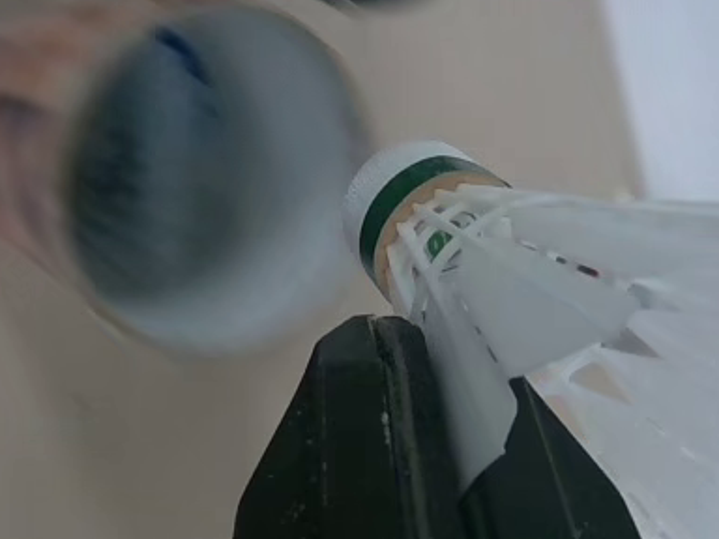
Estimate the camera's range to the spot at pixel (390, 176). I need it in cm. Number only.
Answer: 11.3
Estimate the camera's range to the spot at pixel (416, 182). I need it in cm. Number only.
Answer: 11.0
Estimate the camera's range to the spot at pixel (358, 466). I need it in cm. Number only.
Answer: 6.3
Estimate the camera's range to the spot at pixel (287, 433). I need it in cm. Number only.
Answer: 6.8
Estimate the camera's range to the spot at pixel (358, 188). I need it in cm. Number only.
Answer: 11.8
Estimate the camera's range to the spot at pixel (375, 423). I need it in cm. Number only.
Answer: 6.7
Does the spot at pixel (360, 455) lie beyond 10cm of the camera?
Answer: no
